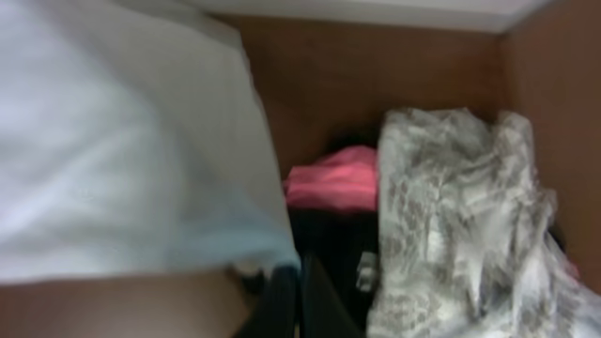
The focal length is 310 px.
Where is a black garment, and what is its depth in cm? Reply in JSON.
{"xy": [336, 236], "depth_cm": 34.2}
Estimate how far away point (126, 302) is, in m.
0.34
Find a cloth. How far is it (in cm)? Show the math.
Pixel: (332, 186)
Edges: (286, 180), (375, 178)
Size in pixels = sqrt((375 - 286)**2 + (180 - 178)**2) = 89 px
Physical size ~ 11.0 cm
Depth = focal length * physical size / size in pixels = 310 * 11.0 / 89 = 38.3 cm
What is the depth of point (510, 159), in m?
0.38
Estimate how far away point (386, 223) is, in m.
0.35
